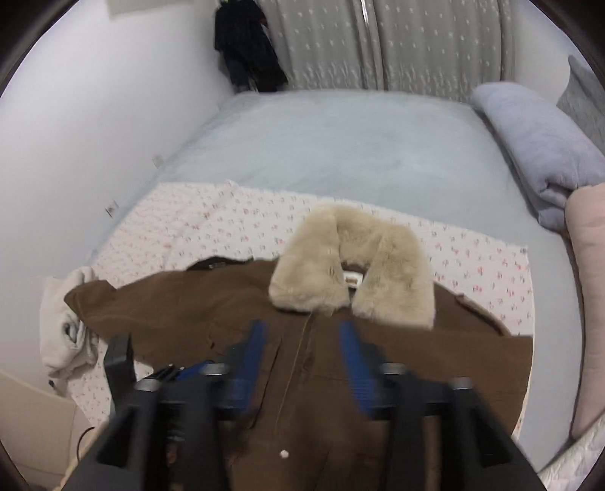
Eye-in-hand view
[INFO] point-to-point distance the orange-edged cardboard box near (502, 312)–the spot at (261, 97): Not in the image.
[INFO] pixel of the collar: (351, 272)
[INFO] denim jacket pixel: Not found.
[INFO] the spot at (432, 344) ↔ the spot at (419, 162) distance: 50.2 centimeters.
[INFO] the jacket near (295, 397) to the spot at (395, 74) dist: 216.6 centimeters.
[INFO] depth of the spot at (299, 65): 152.3 centimeters.
